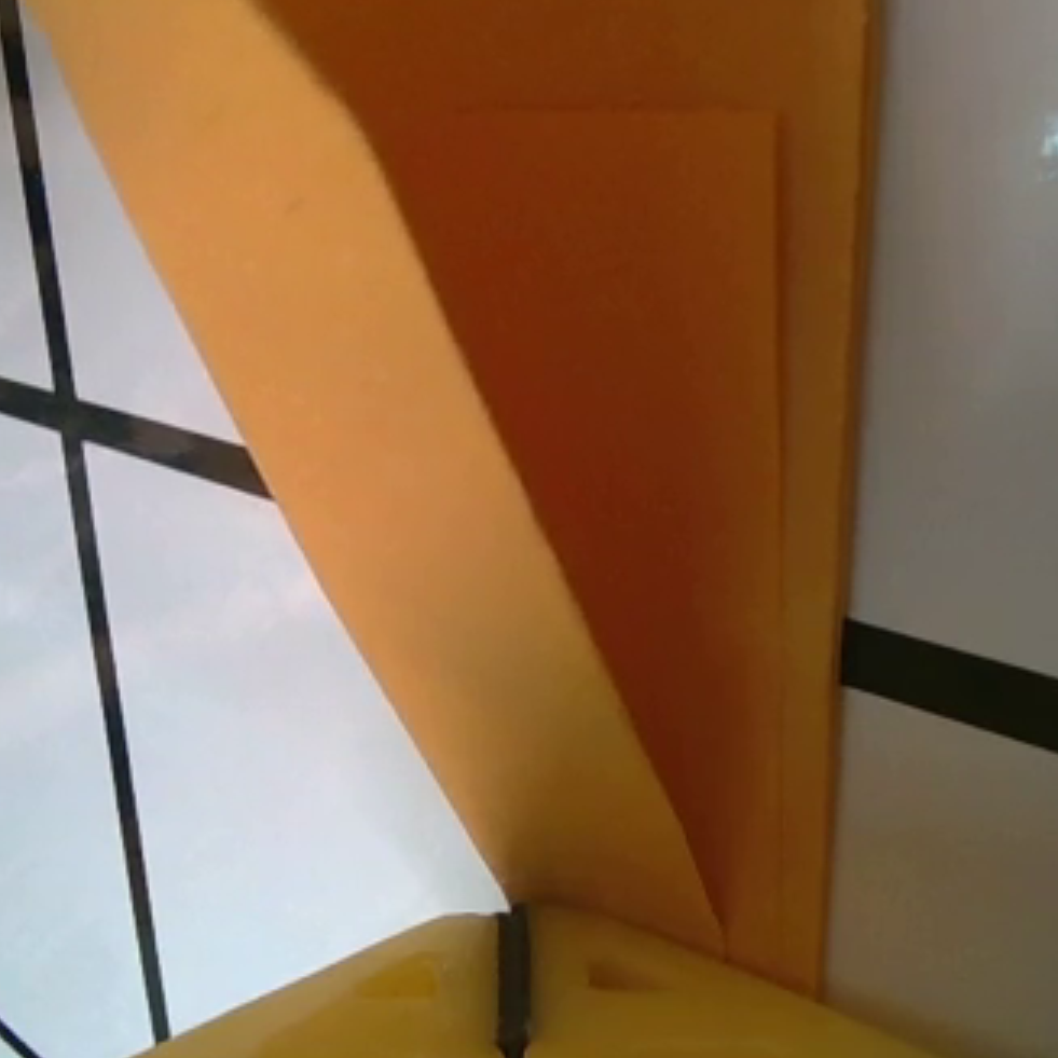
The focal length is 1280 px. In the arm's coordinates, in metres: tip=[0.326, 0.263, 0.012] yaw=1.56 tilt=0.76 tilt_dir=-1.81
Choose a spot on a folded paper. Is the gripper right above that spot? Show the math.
Folded paper: at (558, 208)
Going straight down, the gripper lands at: (549, 961)
Error right in the image: about 0.007 m
Error up in the image: about 0.056 m
Image right, in the arm's axes = (cos(yaw), sin(yaw)) = (cos(1.56), sin(1.56)) = (0.011, 1.000)
Image up, in the arm's axes = (-sin(yaw), cos(yaw)) = (-1.000, 0.011)
Move = error right * image right + error up * image up = 0.007 * (0.011, 1.000) + 0.056 * (-1.000, 0.011) = (-0.056, 0.008) m
Goal = tip + move = (0.326, 0.263) + (-0.056, 0.008) = (0.270, 0.271) m
Distance to move = sqrt((-0.056)^2 + 0.008^2) = 0.057 m
Lined up (within 0.02 m)? 0.057 >= 0.02, so no
